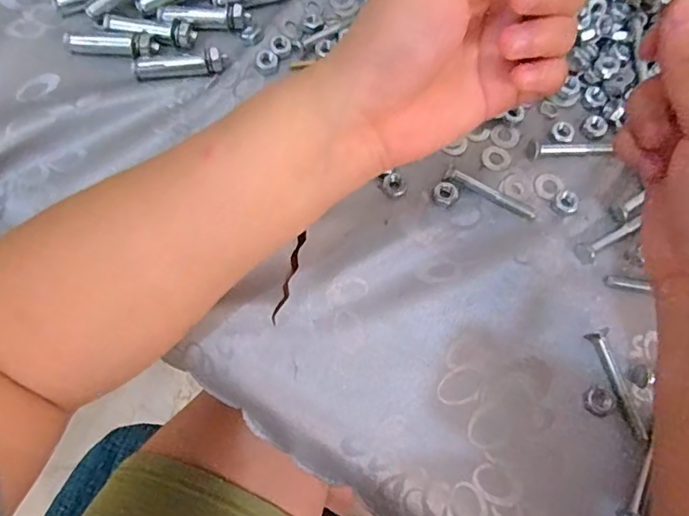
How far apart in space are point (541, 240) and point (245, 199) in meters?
0.167

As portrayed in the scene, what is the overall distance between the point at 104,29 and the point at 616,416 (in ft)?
1.163

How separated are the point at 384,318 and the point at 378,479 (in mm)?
77

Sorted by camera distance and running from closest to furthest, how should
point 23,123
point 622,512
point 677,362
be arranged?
1. point 677,362
2. point 622,512
3. point 23,123

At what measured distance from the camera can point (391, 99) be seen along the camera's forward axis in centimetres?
19.6

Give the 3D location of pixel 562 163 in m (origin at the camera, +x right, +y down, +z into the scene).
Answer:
(0.125, -0.054, 0.305)

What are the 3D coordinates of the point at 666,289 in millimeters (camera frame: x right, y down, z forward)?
(126, 12, 207)

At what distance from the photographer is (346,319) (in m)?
0.270

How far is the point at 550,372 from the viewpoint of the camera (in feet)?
0.876

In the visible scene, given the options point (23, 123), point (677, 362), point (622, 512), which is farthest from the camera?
point (23, 123)

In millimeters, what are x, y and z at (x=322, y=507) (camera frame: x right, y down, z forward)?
(-21, 231, 493)

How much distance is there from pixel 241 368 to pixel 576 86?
25.1cm

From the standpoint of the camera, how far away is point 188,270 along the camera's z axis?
21.9 cm

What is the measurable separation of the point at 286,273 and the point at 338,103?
0.107 meters

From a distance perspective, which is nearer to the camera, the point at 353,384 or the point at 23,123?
the point at 353,384

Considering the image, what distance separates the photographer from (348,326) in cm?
26.9

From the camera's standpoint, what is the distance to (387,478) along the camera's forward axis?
251mm

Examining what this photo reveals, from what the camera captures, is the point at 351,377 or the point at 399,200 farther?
the point at 399,200

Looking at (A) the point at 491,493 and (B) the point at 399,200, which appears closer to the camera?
(A) the point at 491,493

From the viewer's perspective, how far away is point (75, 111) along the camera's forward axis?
0.298m

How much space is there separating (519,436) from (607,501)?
0.049 m

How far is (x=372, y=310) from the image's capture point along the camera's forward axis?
27.2 centimetres

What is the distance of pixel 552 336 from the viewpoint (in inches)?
10.74
